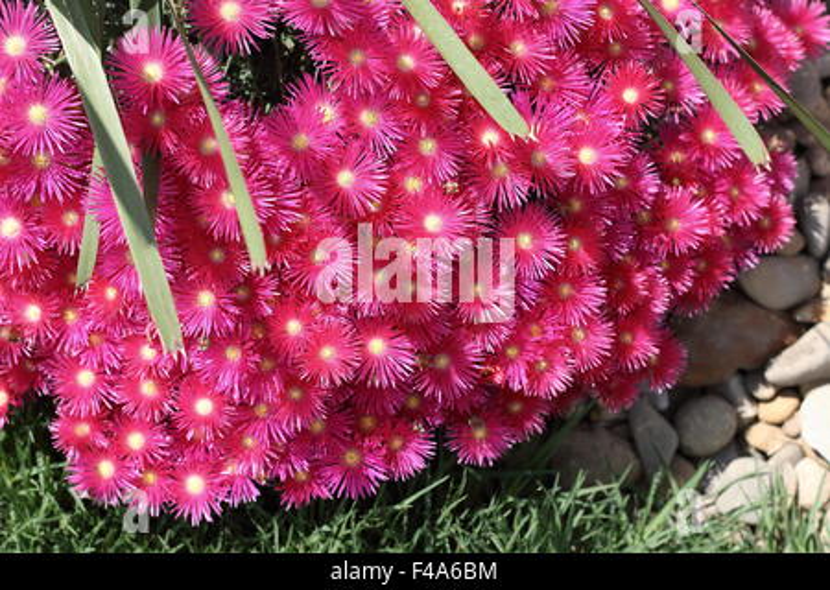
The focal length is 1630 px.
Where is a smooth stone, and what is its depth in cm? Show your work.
Pixel: (731, 338)
Edges: (688, 354), (788, 318)
Apparent size = √((788 − 688)² + (354 − 318)²) = 106 px
Actual size ≈ 6.0 cm
Depth = focal length × actual size / apparent size = 1630 × 6.0 / 106 = 92.3 cm
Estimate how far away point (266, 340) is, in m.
0.725
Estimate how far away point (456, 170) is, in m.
0.720
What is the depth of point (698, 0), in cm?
79.6
